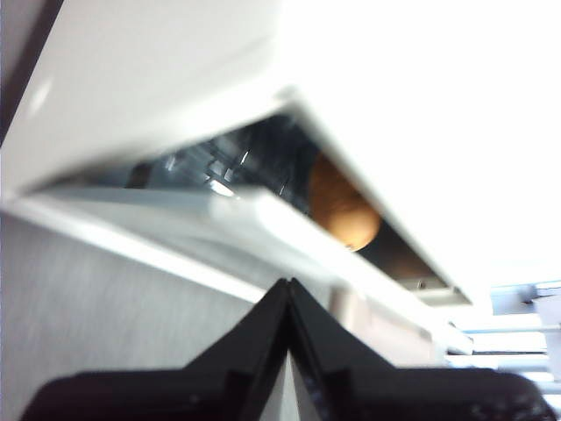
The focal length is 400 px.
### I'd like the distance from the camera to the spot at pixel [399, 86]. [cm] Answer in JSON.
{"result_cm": 18.7}

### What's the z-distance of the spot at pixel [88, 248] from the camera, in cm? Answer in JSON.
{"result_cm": 27.1}

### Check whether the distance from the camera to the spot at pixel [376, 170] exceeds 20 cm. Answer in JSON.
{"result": false}

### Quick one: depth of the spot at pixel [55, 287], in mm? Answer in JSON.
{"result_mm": 248}

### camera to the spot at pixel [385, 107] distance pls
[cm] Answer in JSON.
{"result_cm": 17.8}

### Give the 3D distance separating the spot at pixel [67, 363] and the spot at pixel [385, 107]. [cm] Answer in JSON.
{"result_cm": 23.8}

